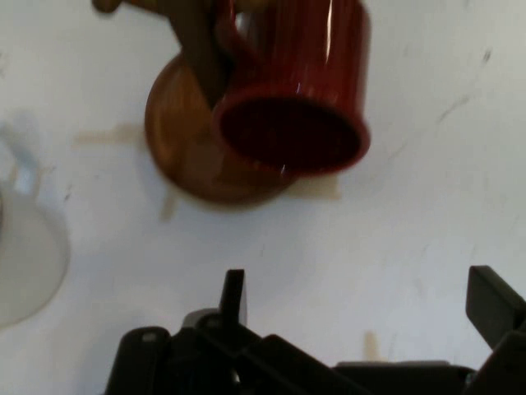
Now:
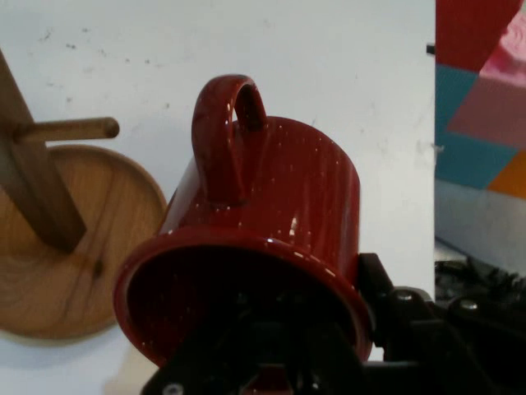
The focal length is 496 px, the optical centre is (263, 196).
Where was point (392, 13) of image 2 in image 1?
out of view
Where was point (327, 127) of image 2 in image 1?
out of view
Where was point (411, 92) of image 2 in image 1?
out of view
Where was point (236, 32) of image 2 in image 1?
out of view
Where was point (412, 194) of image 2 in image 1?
out of view
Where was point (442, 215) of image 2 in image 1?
out of view
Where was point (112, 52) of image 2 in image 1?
out of view
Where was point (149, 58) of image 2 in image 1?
out of view
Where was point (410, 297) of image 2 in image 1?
on the gripper
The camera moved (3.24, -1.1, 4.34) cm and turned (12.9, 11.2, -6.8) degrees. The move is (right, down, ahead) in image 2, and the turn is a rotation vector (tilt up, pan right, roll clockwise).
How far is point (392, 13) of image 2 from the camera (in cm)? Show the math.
In image 1: out of view, so can't triangulate
Depth by eye ~ 52.3 cm
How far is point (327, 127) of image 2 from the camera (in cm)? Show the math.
In image 1: out of view, so can't triangulate
Depth by eye ~ 43.8 cm
